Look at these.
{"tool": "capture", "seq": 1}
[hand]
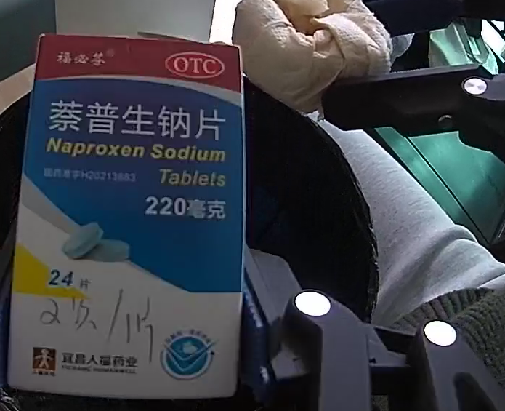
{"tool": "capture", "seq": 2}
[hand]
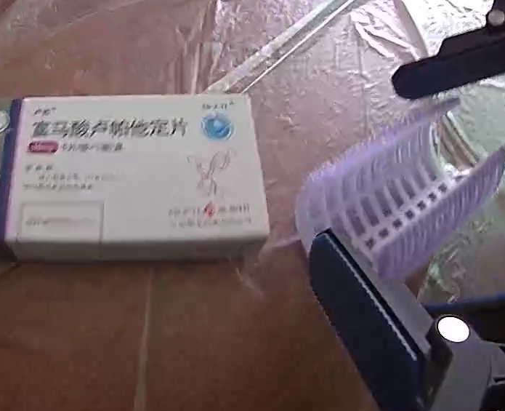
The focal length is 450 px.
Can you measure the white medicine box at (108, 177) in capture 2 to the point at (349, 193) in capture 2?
7.0 centimetres
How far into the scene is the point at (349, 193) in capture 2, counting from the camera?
13.0 centimetres
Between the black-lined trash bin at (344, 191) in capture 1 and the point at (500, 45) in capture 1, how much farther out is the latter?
106.7 centimetres
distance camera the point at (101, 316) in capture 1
7.9 centimetres
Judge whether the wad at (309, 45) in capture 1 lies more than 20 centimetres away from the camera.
No
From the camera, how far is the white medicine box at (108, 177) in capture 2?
12.4 centimetres
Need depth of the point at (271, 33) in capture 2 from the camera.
18.0 centimetres
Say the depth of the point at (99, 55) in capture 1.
8.5 centimetres
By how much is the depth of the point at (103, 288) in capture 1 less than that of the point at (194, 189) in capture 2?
4.8 centimetres
